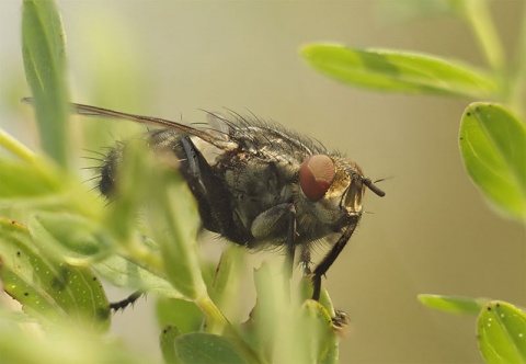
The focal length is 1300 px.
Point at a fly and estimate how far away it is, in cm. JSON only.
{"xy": [256, 182], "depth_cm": 4.6}
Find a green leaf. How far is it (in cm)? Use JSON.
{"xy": [399, 70], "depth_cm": 3.8}
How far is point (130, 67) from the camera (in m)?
0.040
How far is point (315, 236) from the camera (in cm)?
4.4
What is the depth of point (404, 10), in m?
0.045
